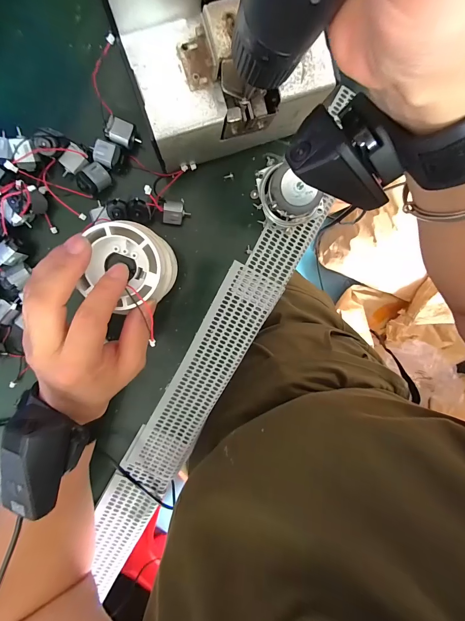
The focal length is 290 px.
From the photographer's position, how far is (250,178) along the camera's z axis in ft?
0.87

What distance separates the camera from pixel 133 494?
29.8 cm

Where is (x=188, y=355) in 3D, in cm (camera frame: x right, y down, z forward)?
(-4.3, 4.4, 28.4)

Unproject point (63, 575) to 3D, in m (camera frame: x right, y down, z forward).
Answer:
(-0.143, 0.224, 0.247)

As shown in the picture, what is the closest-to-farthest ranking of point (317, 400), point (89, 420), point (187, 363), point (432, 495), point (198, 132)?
point (432, 495) < point (198, 132) < point (89, 420) < point (317, 400) < point (187, 363)

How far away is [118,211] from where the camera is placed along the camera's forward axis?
23.3 cm

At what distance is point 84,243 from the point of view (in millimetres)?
172

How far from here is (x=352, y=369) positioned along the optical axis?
1.199 ft

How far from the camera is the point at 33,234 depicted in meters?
0.24

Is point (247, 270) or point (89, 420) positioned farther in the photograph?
point (247, 270)

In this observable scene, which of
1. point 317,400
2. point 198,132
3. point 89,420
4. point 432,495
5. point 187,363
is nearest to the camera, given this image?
point 432,495

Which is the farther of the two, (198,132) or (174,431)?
(174,431)

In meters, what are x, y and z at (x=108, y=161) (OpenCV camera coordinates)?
(-0.101, -0.121, 0.238)

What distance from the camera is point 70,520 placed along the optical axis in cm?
25.3

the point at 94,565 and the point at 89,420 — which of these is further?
the point at 94,565

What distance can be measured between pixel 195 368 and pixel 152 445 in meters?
0.09

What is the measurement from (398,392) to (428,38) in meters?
0.40

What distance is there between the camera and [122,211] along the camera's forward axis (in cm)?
23.3

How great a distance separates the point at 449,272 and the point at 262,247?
0.15 metres

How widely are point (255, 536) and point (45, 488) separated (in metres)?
0.14

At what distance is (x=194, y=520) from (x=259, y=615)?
0.07 meters

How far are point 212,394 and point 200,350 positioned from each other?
47 mm

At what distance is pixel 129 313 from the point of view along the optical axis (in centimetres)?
19.5
